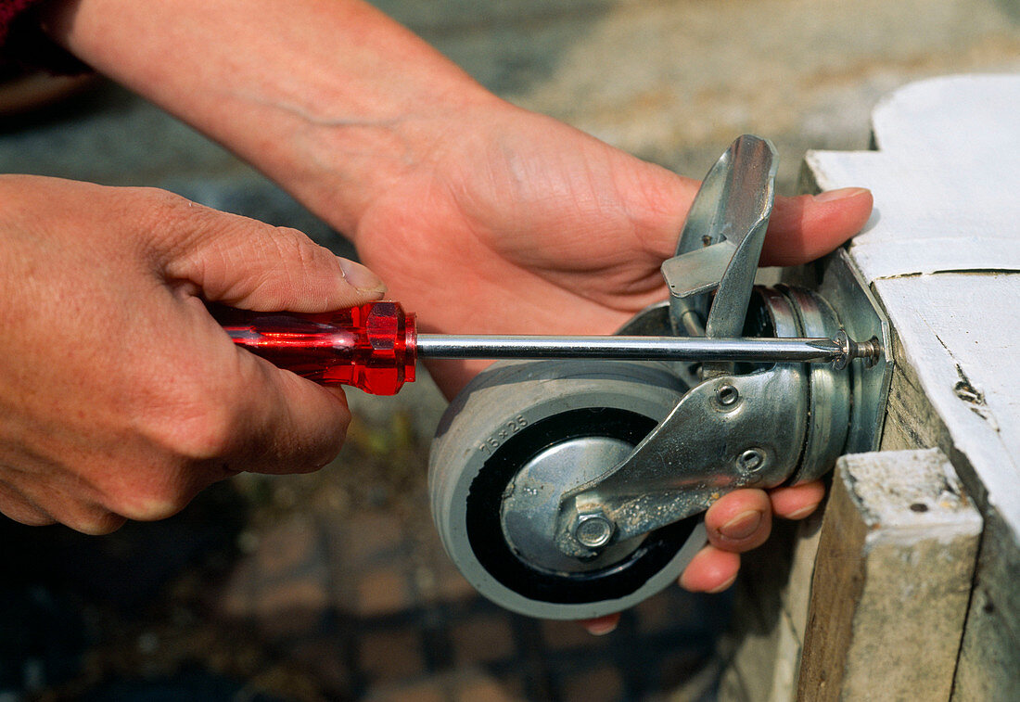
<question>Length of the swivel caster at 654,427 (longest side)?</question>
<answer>14.0 cm</answer>
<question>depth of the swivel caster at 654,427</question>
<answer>36.6 cm</answer>
